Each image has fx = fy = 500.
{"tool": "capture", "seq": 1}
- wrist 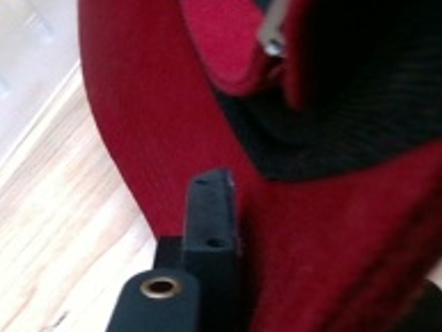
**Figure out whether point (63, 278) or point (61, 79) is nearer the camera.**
point (63, 278)

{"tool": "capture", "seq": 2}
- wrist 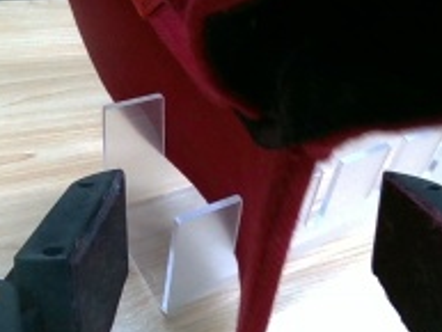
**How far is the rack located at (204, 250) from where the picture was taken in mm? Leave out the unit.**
191

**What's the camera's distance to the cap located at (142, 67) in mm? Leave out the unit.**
211

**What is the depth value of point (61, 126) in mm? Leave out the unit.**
287

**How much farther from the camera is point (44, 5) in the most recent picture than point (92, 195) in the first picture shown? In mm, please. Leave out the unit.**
153

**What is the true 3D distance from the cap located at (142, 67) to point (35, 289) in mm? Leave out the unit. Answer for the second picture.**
153

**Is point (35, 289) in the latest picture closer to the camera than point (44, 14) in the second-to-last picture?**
Yes

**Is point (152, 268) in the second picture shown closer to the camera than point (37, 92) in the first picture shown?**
Yes

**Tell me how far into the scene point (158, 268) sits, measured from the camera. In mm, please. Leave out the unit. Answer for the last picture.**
222

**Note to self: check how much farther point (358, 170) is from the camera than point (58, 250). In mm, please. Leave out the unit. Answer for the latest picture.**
143

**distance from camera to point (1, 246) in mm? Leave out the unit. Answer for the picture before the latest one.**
225

